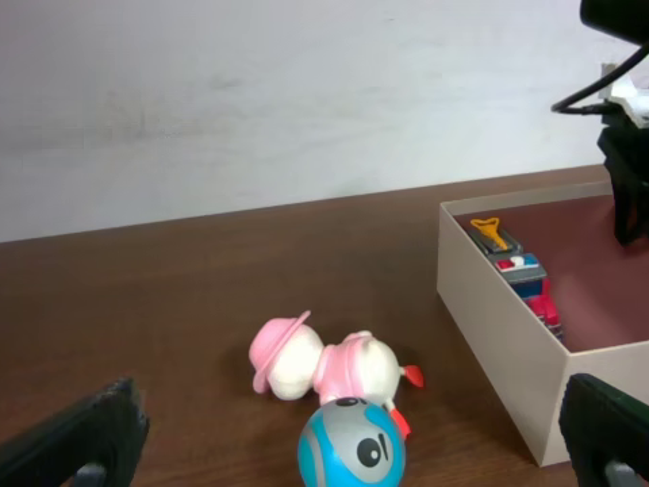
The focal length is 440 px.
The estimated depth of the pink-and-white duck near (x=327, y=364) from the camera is 298mm.
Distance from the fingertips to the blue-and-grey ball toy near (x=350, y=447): 140mm.
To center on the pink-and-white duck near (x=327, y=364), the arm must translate left.
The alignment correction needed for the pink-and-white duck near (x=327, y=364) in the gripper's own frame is 20mm left and 132mm down.
